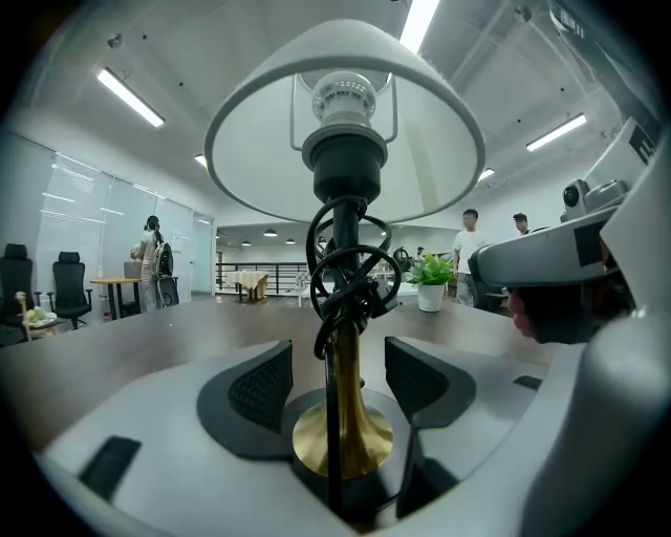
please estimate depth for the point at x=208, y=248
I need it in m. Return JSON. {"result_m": 3.7}
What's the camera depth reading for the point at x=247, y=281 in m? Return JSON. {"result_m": 3.1}
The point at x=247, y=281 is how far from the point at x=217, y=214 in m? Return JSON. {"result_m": 2.6}
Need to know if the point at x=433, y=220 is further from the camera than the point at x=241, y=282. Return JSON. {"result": true}
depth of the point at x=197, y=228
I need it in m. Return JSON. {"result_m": 3.2}
